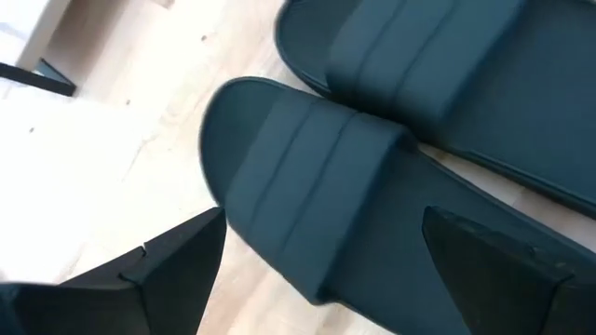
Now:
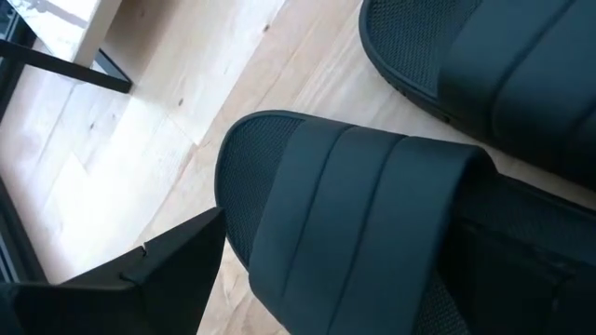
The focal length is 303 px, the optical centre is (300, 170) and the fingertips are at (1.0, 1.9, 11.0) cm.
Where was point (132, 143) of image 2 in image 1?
[79, 141]
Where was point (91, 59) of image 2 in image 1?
[34, 65]
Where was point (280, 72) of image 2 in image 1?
[216, 74]
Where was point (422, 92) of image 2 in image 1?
[318, 83]
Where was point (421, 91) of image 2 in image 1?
[318, 82]
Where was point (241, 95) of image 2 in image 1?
[185, 94]
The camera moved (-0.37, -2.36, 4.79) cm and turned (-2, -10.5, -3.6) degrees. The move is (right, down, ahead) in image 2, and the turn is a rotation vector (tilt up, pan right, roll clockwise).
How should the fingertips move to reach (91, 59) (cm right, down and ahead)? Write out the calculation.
In image 1: (34, 65)
Lens distortion: small
Without the rotation = (34, 65) rotated by (2, 10.5, 3.6) degrees = (123, 54)
Disparity in x = 123 - 91 = 32 px
Pixels from centre = 123 - 300 = -177 px
Depth = (focal length × move right - pixels from centre × move ahead) / disparity = (303 × (-0.37) - (-177) × 4.79) / 32 = (-112.11 - (-847.83)) / 32 = 735.72 / 32 = 23.0 cm
Right of the camera ≈ -16.1 cm
Down from the camera ≈ -8.6 cm
Offset = (right, down, depth) - fingertips = (-16.1, -8.6, 23.0) - (1.0, 1.9, 11.0) = (-17.1, -10.5, 12.0) cm
Between the fingers? no
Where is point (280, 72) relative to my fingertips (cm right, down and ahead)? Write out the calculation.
In image 1: (216, 74)
Lens distortion: small
Without the rotation = (216, 74) rotated by (2, 10.5, 3.6) degrees = (279, 62)
Disparity in y = 62 - 72 = -10 px
Pixels from centre = 62 - 170 = -108 px
Depth = (focal length × move down - pixels from centre × move ahead) / disparity = (303 × (-2.36) - (-108) × 4.79) / (-10) = (-715.08 - (-517.32)) / (-10) = -197.76 / (-10) = 19.8 cm
Right of the camera = (x - centre x) × depth / focal length = (280 - 300) × 19.8 / 303 = -1.3 cm
Down from the camera = (y - centre y) × depth / focal length = (72 - 170) × 19.8 / 303 = -6.4 cm
Offset = (right, down, depth) - fingertips = (-1.3, -6.4, 19.8) - (1.0, 1.9, 11.0) = (-2.3, -8.3, 8.8) cm
Between the fingers? no
